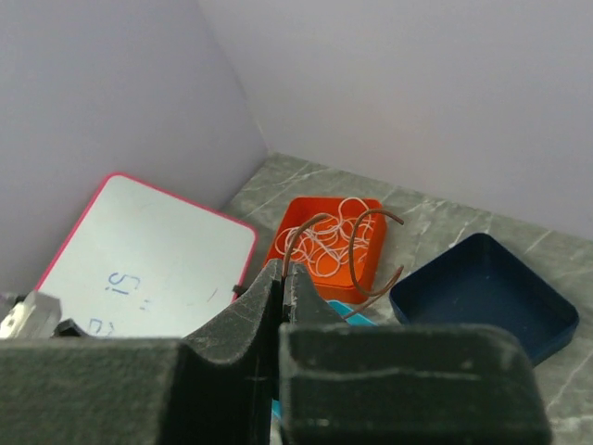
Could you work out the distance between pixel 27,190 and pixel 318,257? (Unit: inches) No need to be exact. around 20in
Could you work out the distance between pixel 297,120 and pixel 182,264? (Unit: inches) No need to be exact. around 15in
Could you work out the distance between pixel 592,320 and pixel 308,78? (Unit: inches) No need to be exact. around 23in
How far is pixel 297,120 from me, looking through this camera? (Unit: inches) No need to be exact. around 34in
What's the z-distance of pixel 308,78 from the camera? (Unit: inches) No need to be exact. around 29in
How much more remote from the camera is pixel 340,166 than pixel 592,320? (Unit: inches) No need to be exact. around 14in
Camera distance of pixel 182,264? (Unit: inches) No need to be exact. around 28in
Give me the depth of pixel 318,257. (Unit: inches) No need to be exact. around 30in
